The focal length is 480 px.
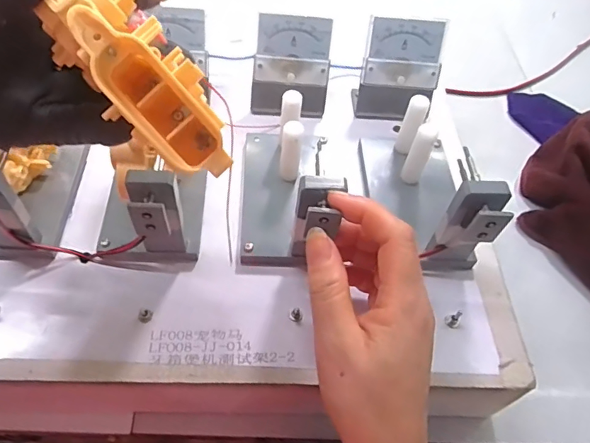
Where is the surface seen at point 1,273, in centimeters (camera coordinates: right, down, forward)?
(-19.8, 3.5, 31.2)

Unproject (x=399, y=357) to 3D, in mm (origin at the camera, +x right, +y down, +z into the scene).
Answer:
(51, 68, 240)

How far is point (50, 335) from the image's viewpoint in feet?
0.958

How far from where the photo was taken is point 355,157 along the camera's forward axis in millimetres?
404

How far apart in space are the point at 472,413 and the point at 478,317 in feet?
0.238

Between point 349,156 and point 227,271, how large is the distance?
0.149 meters

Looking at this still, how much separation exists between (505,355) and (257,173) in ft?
0.701

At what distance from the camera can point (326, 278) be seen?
0.256 meters

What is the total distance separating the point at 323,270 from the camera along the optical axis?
258 millimetres

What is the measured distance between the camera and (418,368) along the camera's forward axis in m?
0.245

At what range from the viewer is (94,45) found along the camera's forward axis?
16.3 cm

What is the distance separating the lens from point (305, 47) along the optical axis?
395mm

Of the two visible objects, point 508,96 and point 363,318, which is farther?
point 508,96

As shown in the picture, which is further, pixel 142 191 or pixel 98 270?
pixel 98 270

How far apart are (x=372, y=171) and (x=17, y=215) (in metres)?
0.266

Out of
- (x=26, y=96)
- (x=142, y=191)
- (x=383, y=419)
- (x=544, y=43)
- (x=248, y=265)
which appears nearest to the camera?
(x=26, y=96)

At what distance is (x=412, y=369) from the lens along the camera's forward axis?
24.2 cm

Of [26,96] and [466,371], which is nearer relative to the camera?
[26,96]

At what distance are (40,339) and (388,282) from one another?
0.703ft

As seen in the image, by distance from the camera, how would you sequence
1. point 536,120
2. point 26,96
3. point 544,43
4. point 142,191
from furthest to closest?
point 544,43
point 536,120
point 142,191
point 26,96

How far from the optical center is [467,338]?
12.62 inches

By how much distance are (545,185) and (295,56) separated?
0.894ft

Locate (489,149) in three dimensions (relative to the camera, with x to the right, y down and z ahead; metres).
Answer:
(0.205, -0.076, 0.518)
